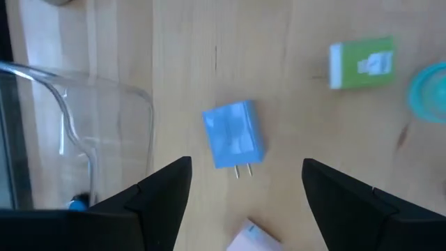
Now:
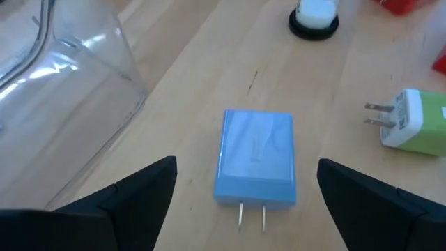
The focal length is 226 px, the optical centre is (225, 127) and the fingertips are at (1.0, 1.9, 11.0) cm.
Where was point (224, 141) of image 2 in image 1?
[209, 137]
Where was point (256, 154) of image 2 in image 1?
[230, 138]
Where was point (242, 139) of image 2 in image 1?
[219, 132]
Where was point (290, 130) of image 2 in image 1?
[246, 115]
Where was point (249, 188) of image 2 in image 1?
[234, 159]
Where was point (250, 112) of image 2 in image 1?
[216, 110]
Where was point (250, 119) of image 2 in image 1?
[218, 116]
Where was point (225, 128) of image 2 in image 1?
[206, 127]
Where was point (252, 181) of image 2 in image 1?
[234, 155]
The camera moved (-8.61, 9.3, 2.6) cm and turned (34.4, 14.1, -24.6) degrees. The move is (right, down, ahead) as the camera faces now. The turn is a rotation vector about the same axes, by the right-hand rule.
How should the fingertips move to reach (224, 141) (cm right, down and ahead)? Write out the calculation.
In image 1: (209, 137)
Lens distortion: small
With the camera's turn undone = (209, 137) rotated by (-34.4, -14.1, 24.6) degrees = (101, 272)
Parallax in y = 272 - 141 = 131 px
Pixels from centre = 272 - 127 = 145 px
Depth = (focal length * move down - pixels from centre * move ahead) / parallax = (226 * 9.3 - 145 * 2.6) / 131 = (2101.8 - 377) / 131 = 1724.8 / 131 = 13.2 cm
Right of the camera = (x - centre x) * depth / focal length = (224 - 225) * 13.2 / 226 = -0.1 cm
Down from the camera = (y - centre y) * depth / focal length = (141 - 127) * 13.2 / 226 = 0.8 cm
From the fingertips = (right, down, depth) - fingertips = (-0.1, 0.8, 13.2) - (1.0, 1.9, 11.0) = (-1.1, -1.1, 2.2) cm
Would the fingertips close on that exact spot? no
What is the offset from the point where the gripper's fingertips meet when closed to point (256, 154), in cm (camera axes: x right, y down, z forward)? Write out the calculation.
In image 1: (230, 138)
Lens distortion: small
With the camera's turn undone = (230, 138) rotated by (-34.4, -14.1, 24.6) degrees = (126, 284)
Parallax in x = 126 - 256 = -130 px
Pixels from centre = 126 - 225 = -99 px
Depth = (focal length * move right - pixels from centre * move ahead) / parallax = (226 * (-8.61) - (-99) * 2.6) / (-130) = (-1945.86 - (-257.4)) / (-130) = -1688.46 / (-130) = 13.0 cm
Right of the camera = (x - centre x) * depth / focal length = (256 - 225) * 13.0 / 226 = 1.8 cm
Down from the camera = (y - centre y) * depth / focal length = (154 - 127) * 13.0 / 226 = 1.6 cm
From the fingertips = (right, down, depth) - fingertips = (1.8, 1.6, 13.0) - (1.0, 1.9, 11.0) = (0.8, -0.3, 2.0) cm
Would the fingertips close on that exact spot? no
